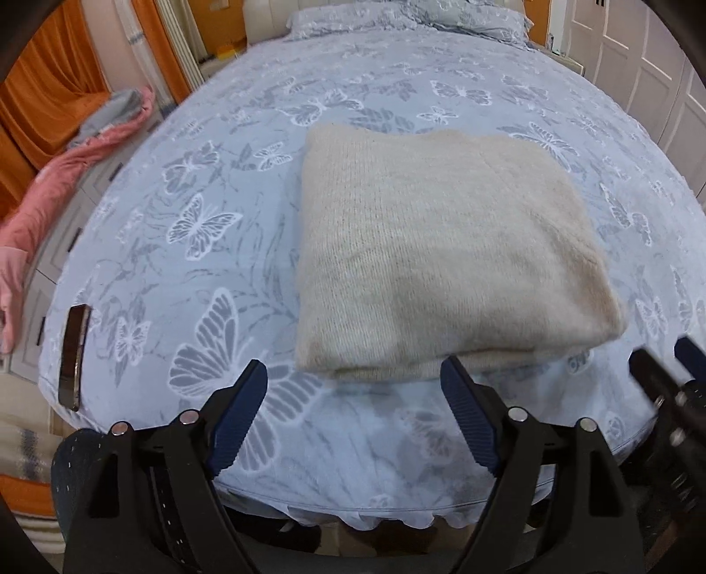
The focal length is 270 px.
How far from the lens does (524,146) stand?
21.4 cm

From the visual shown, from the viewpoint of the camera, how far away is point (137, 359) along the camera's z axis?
0.752 feet

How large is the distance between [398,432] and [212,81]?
4.137 feet

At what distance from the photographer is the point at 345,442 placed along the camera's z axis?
180 millimetres

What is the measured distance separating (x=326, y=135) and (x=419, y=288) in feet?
0.632

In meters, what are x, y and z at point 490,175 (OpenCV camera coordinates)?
(0.118, -0.096, 0.195)

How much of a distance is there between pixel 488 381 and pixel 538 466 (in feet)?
0.496

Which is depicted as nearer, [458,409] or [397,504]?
[458,409]

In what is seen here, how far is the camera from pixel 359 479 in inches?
6.58

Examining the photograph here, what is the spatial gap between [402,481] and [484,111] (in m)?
0.544

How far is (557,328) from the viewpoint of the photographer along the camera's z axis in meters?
0.137

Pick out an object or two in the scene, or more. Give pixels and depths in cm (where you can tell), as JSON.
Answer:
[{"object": "cream knitted garment", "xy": [441, 247], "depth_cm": 15.6}, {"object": "blue butterfly bedspread", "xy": [199, 199], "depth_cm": 33.6}, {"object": "dark phone", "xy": [74, 358]}]

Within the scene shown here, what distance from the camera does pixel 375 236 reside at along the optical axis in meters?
0.160

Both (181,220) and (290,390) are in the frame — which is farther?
(181,220)

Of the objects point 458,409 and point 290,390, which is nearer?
point 458,409

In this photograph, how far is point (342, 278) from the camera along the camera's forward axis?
16.2 centimetres

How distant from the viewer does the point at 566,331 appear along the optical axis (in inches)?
5.35

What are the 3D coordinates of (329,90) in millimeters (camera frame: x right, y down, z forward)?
(-45, -421, 467)
